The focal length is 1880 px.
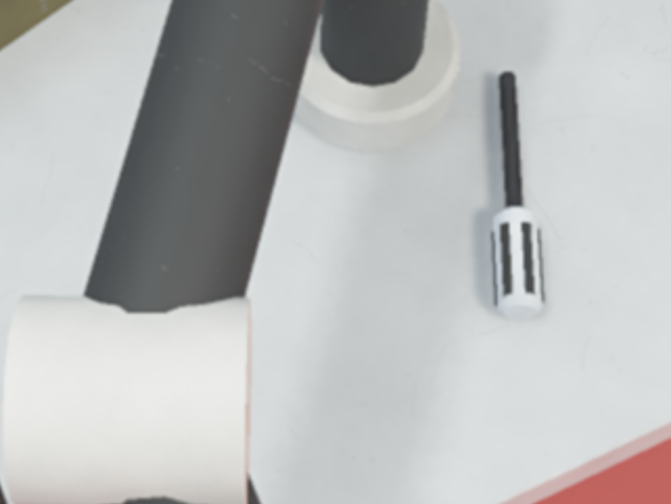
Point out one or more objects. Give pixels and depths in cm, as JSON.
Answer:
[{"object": "screwdriver", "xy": [515, 222], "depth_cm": 93.9}]

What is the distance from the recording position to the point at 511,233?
93.7 cm

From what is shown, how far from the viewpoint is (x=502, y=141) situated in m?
0.972

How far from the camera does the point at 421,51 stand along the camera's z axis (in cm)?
96.3

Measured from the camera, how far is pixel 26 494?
0.613 metres
